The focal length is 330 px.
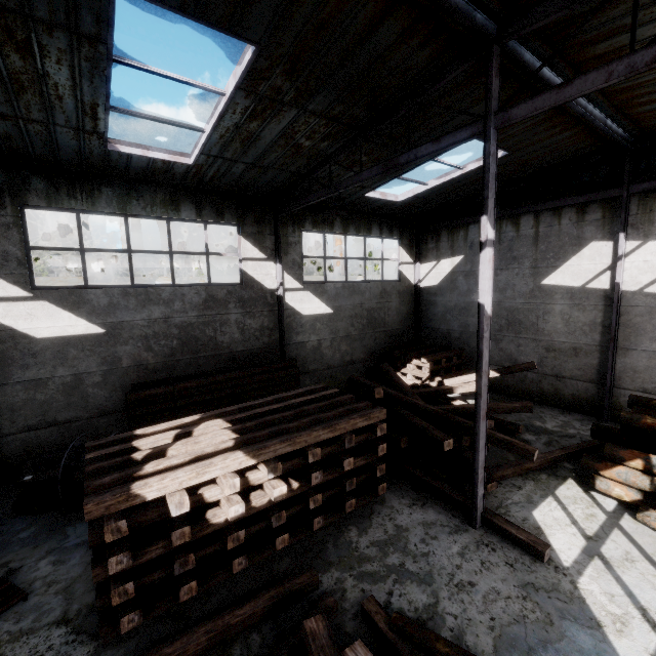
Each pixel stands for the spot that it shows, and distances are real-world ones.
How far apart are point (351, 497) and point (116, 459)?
433cm

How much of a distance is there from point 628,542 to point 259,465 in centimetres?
677

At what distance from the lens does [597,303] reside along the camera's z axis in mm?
10859

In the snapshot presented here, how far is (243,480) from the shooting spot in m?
5.49

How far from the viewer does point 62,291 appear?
340 inches

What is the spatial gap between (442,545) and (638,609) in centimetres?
269

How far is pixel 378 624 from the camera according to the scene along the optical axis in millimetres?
4359

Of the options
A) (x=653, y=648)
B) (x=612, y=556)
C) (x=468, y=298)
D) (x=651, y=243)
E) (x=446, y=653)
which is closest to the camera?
(x=446, y=653)

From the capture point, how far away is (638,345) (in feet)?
33.2

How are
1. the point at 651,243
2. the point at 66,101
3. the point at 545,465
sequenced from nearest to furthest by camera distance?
the point at 66,101, the point at 545,465, the point at 651,243

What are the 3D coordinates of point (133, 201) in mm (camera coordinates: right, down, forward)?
(-5556, -3621, 9383)

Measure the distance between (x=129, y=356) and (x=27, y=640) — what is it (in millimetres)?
6441

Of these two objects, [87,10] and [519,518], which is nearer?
[87,10]

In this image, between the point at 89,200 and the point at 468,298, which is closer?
the point at 89,200

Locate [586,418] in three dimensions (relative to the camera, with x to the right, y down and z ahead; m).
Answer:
(8.81, 3.09, 11.16)

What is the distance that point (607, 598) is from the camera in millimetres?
4898

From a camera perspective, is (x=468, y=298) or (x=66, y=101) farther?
(x=468, y=298)

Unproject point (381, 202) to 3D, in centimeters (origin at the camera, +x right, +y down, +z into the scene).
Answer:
(220, -513, 1341)

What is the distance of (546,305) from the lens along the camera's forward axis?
12.1 m

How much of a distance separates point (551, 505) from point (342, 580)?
4781 millimetres

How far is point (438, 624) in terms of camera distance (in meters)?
4.58

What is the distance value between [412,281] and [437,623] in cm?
1391

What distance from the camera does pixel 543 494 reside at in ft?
23.9
